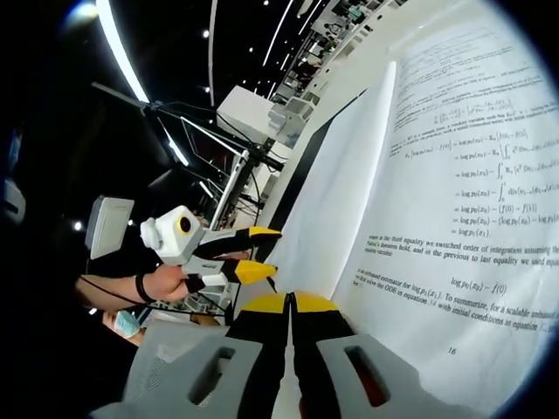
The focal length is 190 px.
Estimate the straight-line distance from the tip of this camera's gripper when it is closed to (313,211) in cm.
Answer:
10.3

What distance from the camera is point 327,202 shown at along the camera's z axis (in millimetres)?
177

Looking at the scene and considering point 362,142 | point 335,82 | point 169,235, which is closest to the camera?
point 362,142

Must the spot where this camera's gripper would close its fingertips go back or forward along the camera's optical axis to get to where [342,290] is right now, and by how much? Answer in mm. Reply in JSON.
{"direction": "back", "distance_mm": 28}

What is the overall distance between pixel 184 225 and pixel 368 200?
0.747ft

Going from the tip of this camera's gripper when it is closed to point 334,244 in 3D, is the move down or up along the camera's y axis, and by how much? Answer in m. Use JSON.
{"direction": "up", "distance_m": 0.039}

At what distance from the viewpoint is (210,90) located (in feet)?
10.56

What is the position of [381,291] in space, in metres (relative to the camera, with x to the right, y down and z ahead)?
(0.044, 0.037, 0.073)

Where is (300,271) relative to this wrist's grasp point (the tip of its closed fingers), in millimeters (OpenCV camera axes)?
(9, -9, 35)

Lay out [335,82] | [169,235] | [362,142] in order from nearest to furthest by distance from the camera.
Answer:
[362,142]
[169,235]
[335,82]

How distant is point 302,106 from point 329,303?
132.58 inches

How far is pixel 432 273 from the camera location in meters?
0.05

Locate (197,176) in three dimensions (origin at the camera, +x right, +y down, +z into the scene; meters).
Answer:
(-0.833, -0.342, 1.565)

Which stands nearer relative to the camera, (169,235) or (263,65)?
(169,235)

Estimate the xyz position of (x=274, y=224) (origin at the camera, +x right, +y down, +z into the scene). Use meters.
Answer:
(-0.023, 0.022, 0.349)

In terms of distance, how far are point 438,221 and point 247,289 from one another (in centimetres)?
31.9

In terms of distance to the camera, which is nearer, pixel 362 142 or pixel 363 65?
pixel 362 142

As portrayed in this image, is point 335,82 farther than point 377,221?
Yes

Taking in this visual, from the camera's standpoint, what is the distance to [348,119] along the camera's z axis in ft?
0.78

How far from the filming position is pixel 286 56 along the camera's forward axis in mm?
3999

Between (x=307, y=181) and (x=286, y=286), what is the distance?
0.558 feet

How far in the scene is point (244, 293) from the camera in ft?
1.06

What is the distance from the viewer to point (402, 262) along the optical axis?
0.229 ft

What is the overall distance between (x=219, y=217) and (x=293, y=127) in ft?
11.83

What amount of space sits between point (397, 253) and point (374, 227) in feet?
0.09

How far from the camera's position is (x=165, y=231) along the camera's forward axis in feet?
0.68

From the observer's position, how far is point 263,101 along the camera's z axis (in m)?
4.09
